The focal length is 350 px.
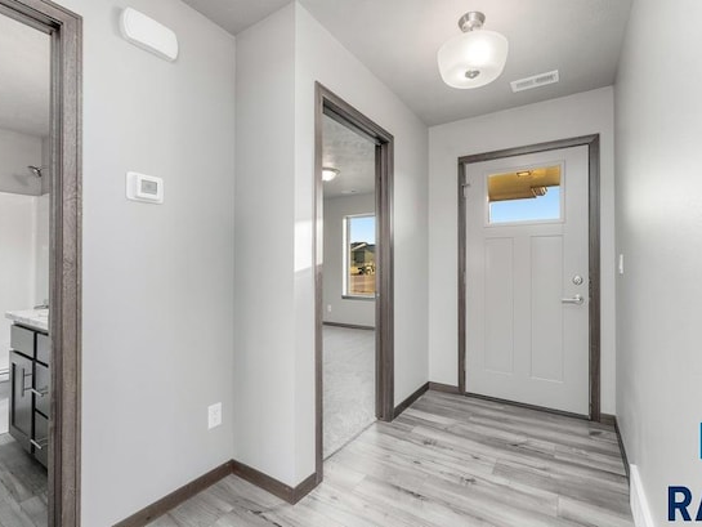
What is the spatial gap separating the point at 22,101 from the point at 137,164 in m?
1.84

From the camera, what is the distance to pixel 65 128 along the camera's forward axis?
1438 millimetres

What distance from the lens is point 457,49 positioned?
154 centimetres

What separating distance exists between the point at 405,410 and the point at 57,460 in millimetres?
2178

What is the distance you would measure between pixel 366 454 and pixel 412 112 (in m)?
2.71

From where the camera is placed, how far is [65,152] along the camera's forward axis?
1.44 m

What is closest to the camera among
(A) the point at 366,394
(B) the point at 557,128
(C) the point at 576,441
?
(C) the point at 576,441

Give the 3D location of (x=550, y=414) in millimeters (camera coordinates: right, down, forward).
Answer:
(1633, 1228, 2712)

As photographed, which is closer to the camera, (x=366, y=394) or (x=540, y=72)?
(x=540, y=72)

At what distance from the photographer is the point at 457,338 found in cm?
315

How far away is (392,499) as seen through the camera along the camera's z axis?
1756 mm

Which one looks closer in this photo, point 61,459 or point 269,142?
point 61,459

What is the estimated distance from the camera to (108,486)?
1.54m

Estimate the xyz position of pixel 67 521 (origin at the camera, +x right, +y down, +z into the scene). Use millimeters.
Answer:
(-1103, 1009, 1427)

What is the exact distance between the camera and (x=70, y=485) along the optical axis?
56.5 inches

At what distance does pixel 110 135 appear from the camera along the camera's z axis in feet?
5.15

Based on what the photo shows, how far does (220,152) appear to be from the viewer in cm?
200

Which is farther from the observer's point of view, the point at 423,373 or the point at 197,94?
the point at 423,373

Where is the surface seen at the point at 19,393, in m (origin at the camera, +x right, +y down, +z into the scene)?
(-1.99, 0.79, 2.22)

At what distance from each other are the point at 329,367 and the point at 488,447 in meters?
2.22

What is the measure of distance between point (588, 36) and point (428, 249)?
1926mm

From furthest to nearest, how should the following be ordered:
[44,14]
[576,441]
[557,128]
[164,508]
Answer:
[557,128]
[576,441]
[164,508]
[44,14]

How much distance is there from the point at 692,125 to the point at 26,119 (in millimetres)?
4118
